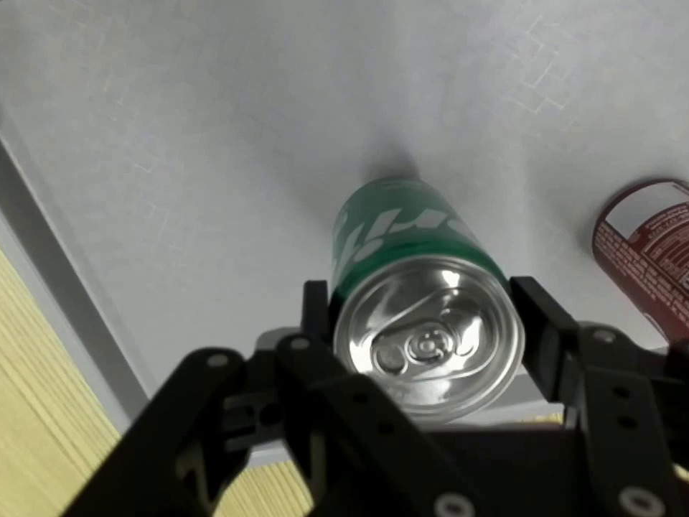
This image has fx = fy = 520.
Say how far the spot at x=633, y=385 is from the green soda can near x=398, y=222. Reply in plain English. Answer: 8.9 centimeters
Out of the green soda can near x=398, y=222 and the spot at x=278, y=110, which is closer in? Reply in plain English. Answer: The green soda can near x=398, y=222 is in front.
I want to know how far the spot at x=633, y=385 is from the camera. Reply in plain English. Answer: Roughly 9.7 centimeters from the viewpoint.
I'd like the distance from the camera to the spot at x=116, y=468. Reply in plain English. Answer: 8.2 centimeters or so.
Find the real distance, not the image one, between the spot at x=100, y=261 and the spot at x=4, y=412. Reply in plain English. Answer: About 14.5 centimeters apart.
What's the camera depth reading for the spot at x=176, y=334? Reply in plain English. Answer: The depth is 30.4 centimeters.
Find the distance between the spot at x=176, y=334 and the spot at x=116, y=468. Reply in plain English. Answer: Around 23.0 centimeters, point to point.
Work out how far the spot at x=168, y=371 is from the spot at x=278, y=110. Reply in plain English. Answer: ~17.4 centimeters
